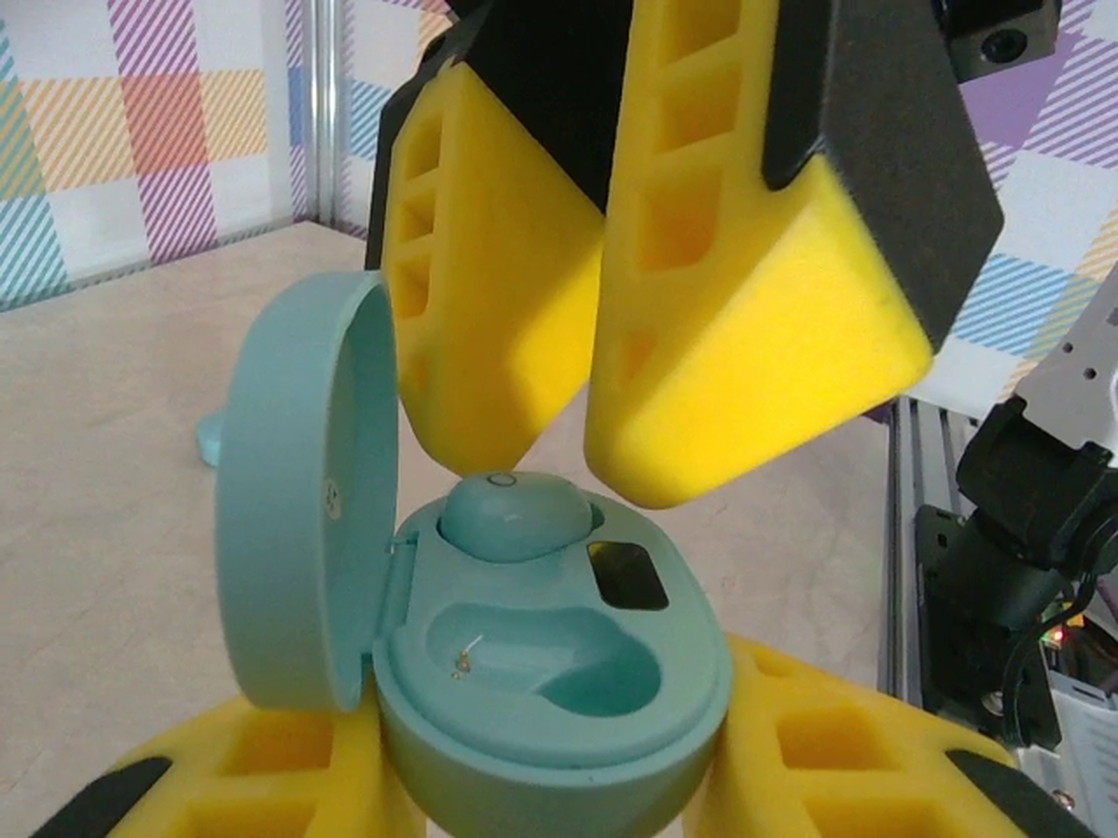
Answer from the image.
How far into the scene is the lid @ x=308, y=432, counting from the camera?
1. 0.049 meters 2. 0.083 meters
1
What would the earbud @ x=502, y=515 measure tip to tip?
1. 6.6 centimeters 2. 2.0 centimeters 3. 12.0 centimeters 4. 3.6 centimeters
2
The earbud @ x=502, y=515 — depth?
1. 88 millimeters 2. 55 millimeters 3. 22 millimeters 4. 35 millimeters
1
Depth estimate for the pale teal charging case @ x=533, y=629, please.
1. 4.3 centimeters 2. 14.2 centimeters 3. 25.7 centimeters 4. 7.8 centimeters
4
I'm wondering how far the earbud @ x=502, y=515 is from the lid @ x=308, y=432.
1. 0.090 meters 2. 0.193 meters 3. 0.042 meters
3
